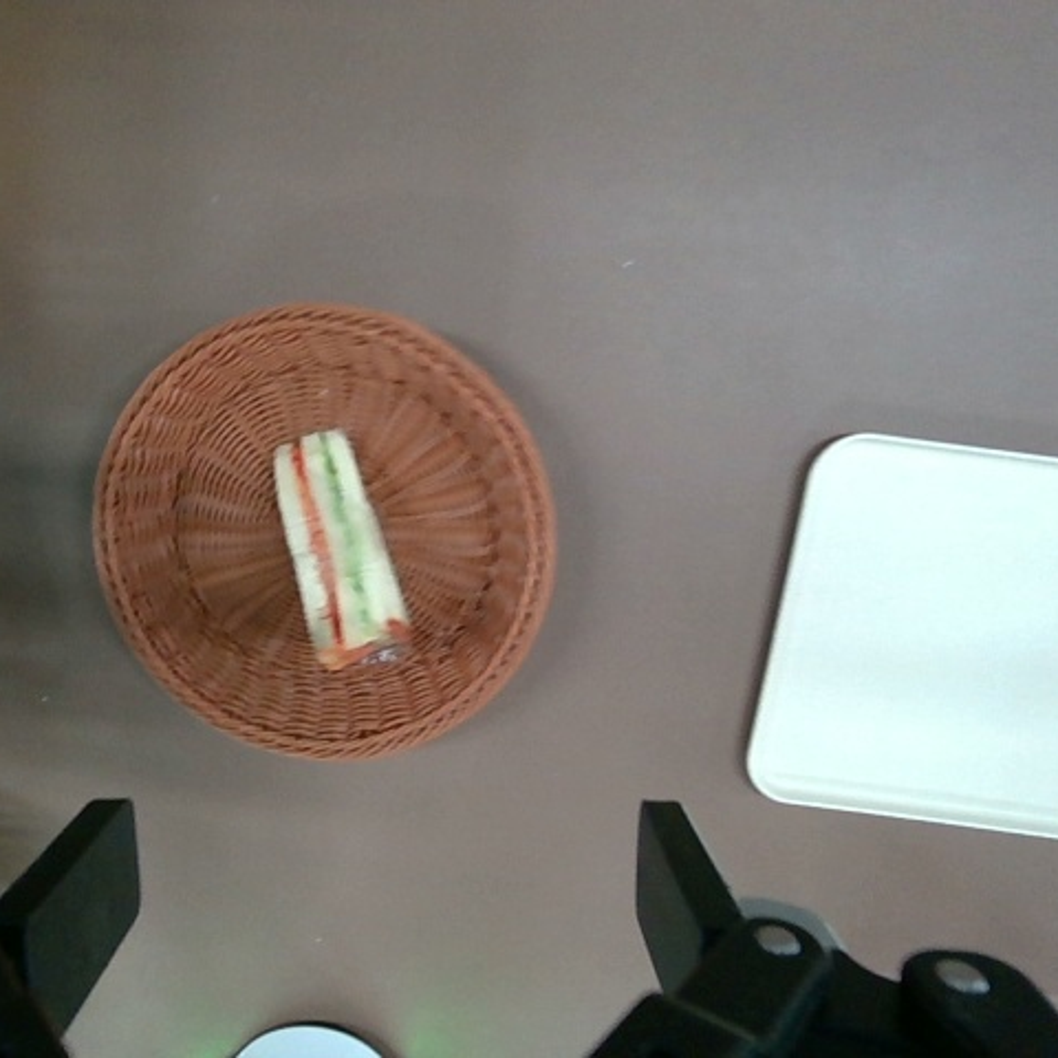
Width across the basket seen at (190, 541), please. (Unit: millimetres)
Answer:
approx. 291mm
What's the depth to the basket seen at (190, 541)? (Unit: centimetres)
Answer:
approx. 58.8cm
